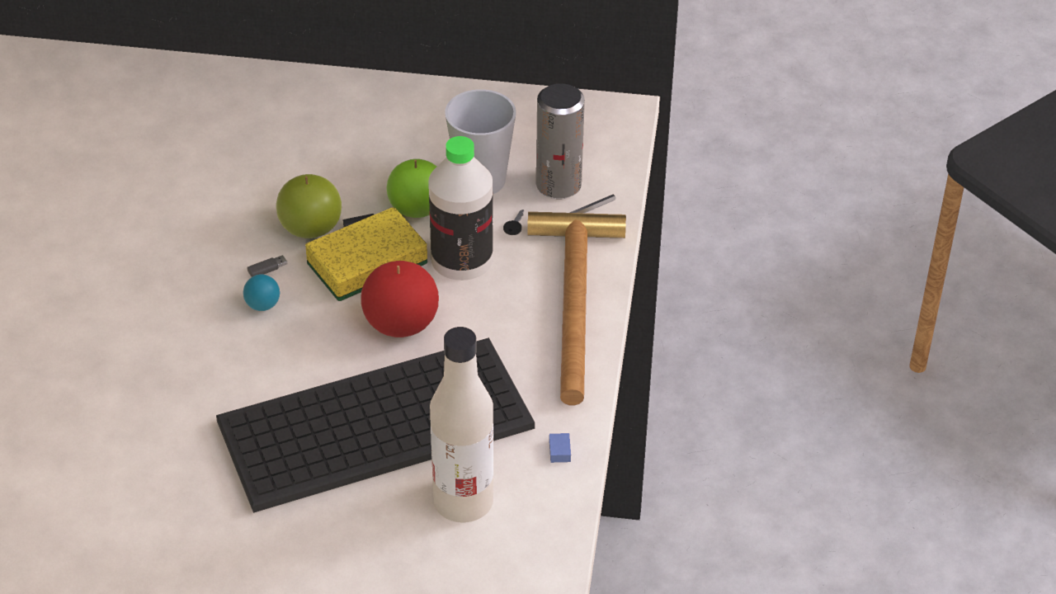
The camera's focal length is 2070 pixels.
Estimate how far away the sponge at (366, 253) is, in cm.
230.0
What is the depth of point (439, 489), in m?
2.024
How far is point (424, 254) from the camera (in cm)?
229.0
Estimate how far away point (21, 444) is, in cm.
211.1
